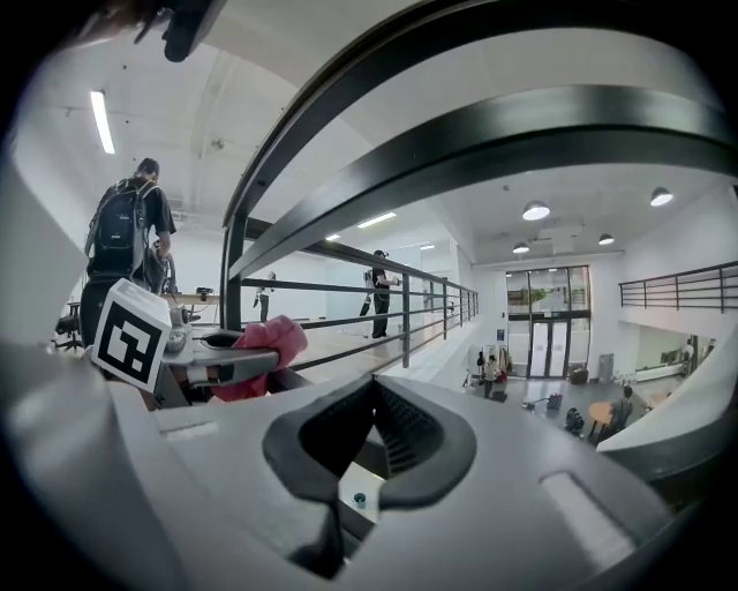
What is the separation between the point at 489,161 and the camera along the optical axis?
0.388ft

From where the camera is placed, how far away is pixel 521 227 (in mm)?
4136

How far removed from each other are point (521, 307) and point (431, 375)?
6.586 meters

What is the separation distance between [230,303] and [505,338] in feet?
24.719

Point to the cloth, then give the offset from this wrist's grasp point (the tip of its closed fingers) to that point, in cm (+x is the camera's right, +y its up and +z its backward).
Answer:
(260,341), offset (-13.8, -1.0, -8.6)

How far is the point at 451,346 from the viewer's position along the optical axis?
6.332 feet

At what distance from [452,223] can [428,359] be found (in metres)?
2.485

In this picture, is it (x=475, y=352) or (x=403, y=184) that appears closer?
(x=403, y=184)

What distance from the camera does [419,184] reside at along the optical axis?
0.121 m

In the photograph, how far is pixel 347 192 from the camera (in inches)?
4.87

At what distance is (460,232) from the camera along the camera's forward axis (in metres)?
3.381

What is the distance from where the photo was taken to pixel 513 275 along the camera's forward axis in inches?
220.72

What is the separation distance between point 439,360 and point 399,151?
167.2cm

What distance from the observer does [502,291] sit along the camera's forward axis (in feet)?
18.703

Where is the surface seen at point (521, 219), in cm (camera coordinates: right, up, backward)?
(397.9, 192.1, -371.8)

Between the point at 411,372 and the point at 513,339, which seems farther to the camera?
the point at 513,339

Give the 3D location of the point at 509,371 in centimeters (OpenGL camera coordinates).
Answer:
(506.2, -303.2, -529.8)

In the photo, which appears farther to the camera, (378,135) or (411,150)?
(378,135)

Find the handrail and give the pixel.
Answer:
[520,126]
